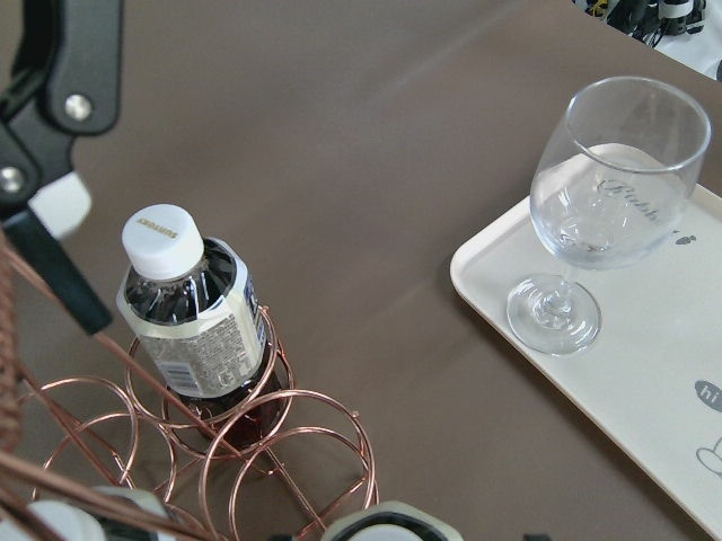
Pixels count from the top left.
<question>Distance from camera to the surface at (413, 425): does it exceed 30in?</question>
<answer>No</answer>
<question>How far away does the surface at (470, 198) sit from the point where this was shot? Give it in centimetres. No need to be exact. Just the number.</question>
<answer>48</answer>
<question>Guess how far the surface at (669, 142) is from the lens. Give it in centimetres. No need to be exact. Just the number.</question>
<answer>26</answer>
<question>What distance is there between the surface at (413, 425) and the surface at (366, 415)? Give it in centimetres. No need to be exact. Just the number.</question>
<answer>4</answer>
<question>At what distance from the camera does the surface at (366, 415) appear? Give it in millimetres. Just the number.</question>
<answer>385</answer>
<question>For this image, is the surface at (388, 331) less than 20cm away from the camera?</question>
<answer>No</answer>
